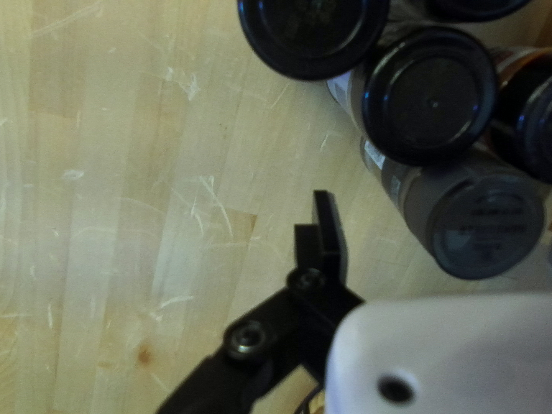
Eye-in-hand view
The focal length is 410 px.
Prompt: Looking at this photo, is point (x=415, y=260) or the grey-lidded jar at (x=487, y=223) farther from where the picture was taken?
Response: point (x=415, y=260)

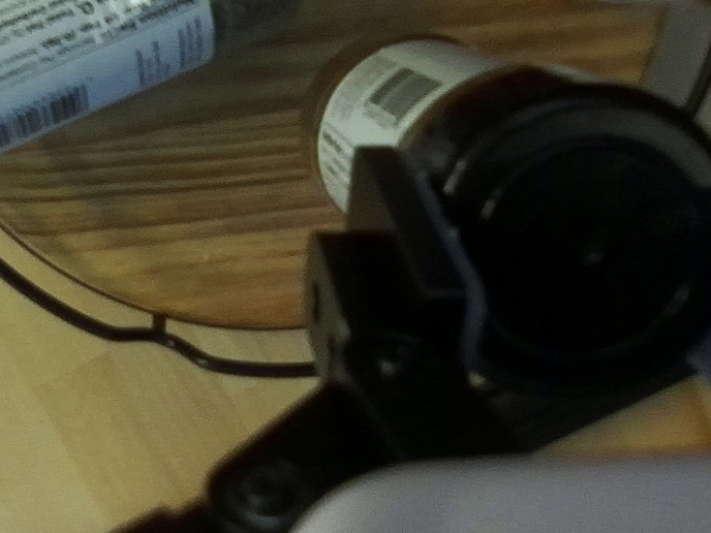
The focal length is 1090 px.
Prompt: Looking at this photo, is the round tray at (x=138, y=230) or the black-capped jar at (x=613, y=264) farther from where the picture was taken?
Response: round tray

